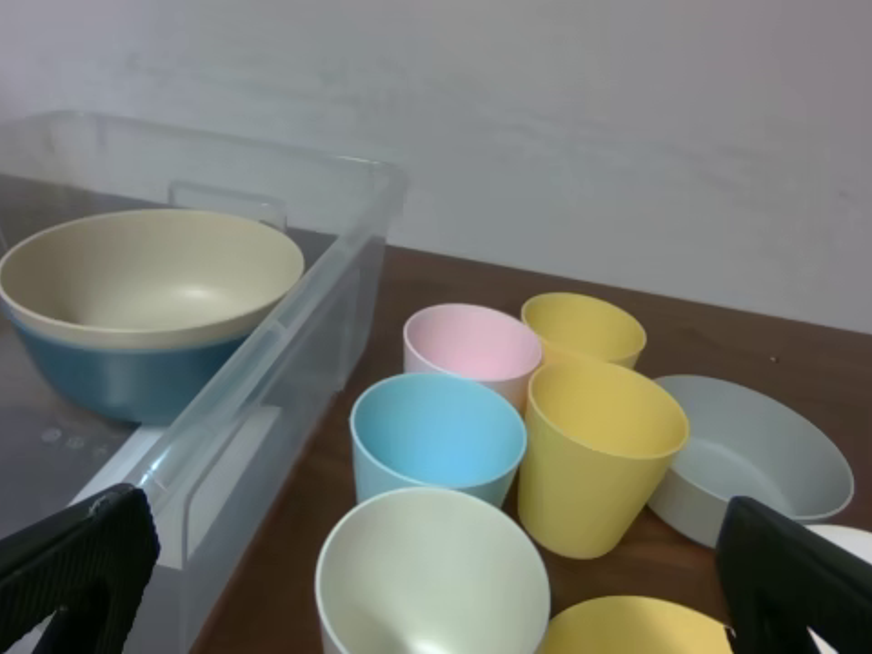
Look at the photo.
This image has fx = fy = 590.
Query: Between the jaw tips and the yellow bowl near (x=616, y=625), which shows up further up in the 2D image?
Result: The jaw tips are further up in the 2D image.
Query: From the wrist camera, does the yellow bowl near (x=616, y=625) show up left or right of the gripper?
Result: It's right for the yellow bowl near (x=616, y=625).
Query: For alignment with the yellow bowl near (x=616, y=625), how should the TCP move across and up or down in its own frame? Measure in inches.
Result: Move the gripper 2.9 inches right and 5.2 inches down.
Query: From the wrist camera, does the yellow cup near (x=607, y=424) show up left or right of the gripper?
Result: It's right for the yellow cup near (x=607, y=424).
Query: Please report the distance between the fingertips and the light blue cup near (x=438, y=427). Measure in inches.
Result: approx 7.9 inches
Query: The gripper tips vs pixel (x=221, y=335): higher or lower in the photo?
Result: In the photo, the gripper tips appear lower than pixel (x=221, y=335).
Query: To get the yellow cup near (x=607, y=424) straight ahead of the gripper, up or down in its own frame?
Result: In the gripper's own frame, the vertical direction toward the yellow cup near (x=607, y=424) is down.
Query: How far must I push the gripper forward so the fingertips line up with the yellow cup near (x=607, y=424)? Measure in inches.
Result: Estimated 7.8 inches.
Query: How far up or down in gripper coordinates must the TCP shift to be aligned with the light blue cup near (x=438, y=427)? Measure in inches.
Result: Shift 3.9 inches down.
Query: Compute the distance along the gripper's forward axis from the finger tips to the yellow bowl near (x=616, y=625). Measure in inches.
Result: The yellow bowl near (x=616, y=625): 3.5 inches.
